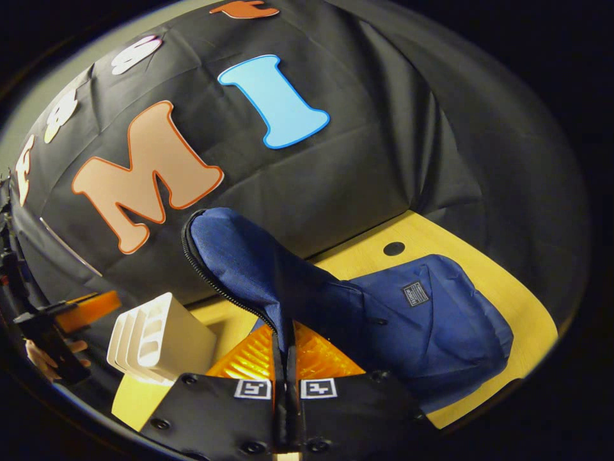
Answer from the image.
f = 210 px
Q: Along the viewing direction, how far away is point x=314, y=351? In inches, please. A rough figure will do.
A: Approximately 4 inches.
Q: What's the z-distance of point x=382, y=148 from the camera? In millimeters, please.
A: Approximately 443 millimeters.
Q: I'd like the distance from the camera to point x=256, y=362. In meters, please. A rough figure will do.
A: Approximately 0.08 meters.
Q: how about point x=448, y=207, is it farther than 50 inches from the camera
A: No.
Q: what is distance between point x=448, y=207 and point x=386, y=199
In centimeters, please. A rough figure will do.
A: Approximately 24 centimeters.
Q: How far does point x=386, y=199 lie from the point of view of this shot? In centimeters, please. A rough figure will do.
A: Approximately 51 centimeters.
